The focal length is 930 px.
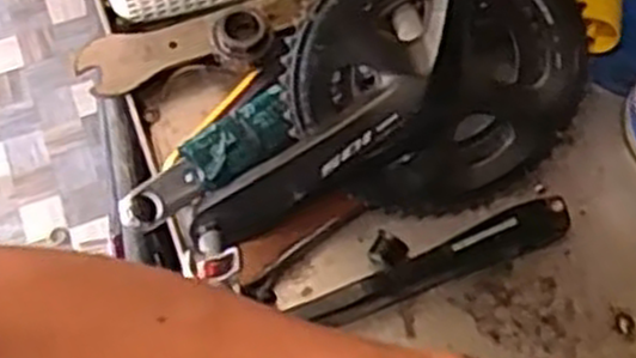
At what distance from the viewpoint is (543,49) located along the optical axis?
1.922 ft

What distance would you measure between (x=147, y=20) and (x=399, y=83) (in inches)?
8.54

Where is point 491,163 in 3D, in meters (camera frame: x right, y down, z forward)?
(0.117, -0.011, 0.618)

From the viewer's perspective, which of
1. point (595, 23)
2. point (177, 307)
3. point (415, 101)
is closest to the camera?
point (177, 307)

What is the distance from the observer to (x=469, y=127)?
0.61 m

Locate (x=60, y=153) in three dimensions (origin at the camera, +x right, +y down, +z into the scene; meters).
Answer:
(-0.433, -0.045, 1.609)

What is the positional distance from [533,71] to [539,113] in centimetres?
2.9

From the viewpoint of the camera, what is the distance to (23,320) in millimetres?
375

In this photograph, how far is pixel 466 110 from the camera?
59.2 centimetres

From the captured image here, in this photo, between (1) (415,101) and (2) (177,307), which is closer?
(2) (177,307)

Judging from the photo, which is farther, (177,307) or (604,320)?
(604,320)

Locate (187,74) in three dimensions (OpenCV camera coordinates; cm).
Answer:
(-9.6, -7.7, 69.0)

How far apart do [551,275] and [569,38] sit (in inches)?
6.23

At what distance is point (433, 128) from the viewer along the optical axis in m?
0.60

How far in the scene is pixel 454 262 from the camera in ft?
1.93

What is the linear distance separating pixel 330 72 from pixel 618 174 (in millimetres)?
232

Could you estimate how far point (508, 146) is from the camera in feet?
2.01

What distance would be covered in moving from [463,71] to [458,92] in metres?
0.01

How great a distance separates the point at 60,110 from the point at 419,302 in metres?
1.15

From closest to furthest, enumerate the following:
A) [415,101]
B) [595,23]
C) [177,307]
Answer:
[177,307] → [415,101] → [595,23]

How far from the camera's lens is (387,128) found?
1.890 ft

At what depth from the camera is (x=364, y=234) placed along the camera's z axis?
2.070ft
